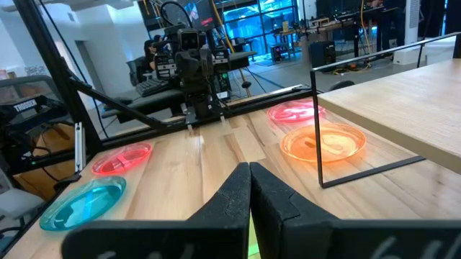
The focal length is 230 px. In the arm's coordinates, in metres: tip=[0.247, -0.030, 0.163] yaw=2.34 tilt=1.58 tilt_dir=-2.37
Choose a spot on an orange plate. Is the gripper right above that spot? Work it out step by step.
Orange plate: at (343, 139)
Spot straight below the gripper: below the picture
Gap right in the picture ~ 0.189 m
Gap up in the picture ~ 0.339 m
Picture right, in the arm's axes = (cos(yaw), sin(yaw)) = (cos(2.34), sin(2.34)) = (-0.696, 0.718)
Picture up, in the arm's axes = (-sin(yaw), cos(yaw)) = (-0.718, -0.696)
Move = gap right * picture right + gap up * picture up = 0.189 * (-0.696, 0.718) + 0.339 * (-0.718, -0.696) = (-0.375, -0.100) m
New position = tip + move = (0.247, -0.030) + (-0.375, -0.100) = (-0.128, -0.130) m
Distance to move = sqrt((-0.375)**2 + (-0.100)**2) = 0.388 m
Lined up (within 0.02 m)? 0.388 >= 0.02, so no
